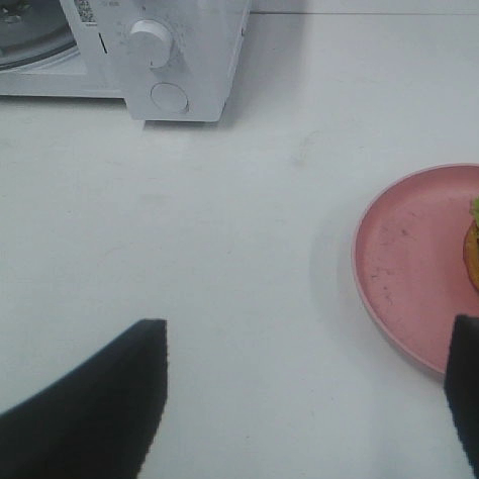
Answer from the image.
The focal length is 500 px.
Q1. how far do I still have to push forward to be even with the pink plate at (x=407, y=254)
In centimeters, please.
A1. 28.1

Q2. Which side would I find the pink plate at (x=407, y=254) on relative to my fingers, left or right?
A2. right

